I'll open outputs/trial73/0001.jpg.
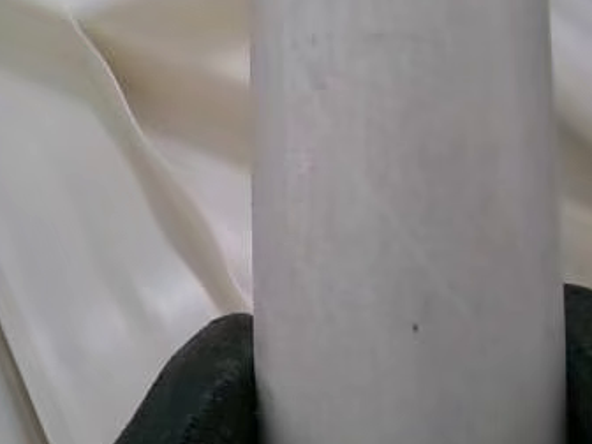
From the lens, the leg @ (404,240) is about 3 inches away.
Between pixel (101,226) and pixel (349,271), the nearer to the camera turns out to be pixel (349,271).
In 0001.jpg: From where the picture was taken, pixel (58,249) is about 9 inches away.
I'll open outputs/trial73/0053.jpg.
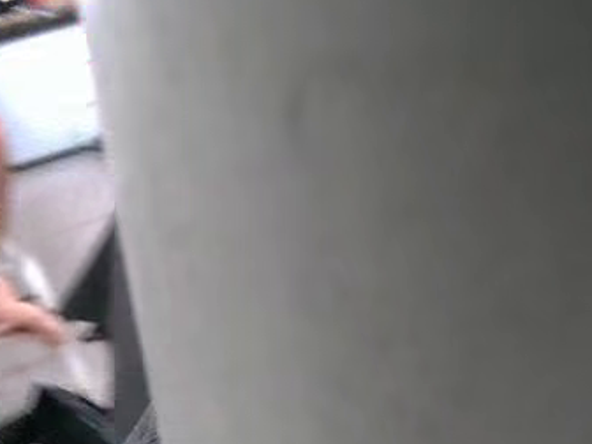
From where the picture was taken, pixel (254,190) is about 2 inches away.
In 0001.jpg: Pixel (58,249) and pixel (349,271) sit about 7 inches from each other.
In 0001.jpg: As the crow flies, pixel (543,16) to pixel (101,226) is 8 inches.
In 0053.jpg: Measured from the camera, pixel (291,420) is 2 inches away.
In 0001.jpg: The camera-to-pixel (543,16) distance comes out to 3 inches.
